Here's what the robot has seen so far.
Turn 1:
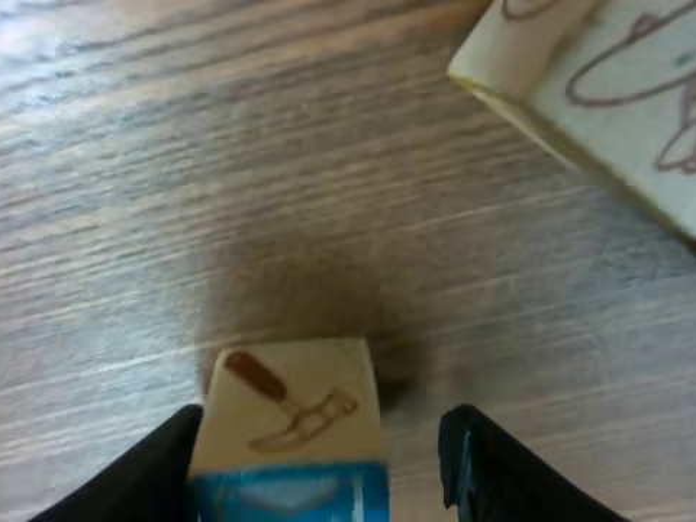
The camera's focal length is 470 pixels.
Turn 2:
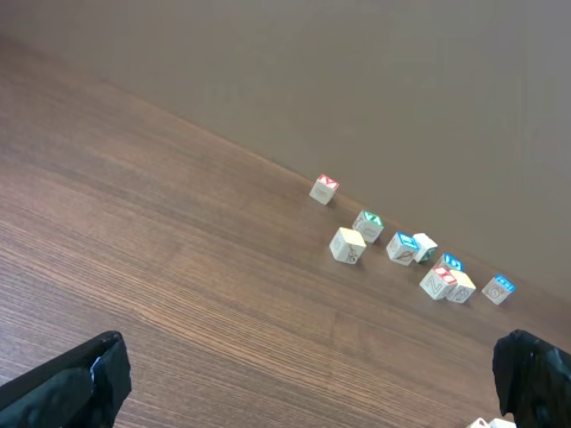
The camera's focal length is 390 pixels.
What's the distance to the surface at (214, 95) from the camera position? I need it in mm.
595 mm
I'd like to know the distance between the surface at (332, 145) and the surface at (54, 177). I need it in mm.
373 mm
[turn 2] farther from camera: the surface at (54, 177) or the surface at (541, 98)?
The surface at (541, 98)
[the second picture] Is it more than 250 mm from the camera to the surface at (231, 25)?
Yep
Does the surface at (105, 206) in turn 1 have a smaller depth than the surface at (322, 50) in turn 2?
Yep
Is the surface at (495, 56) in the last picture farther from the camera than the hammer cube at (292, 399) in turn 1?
Yep
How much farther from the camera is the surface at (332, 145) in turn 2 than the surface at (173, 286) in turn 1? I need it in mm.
515 mm
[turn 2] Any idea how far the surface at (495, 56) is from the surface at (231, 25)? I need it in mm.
369 mm
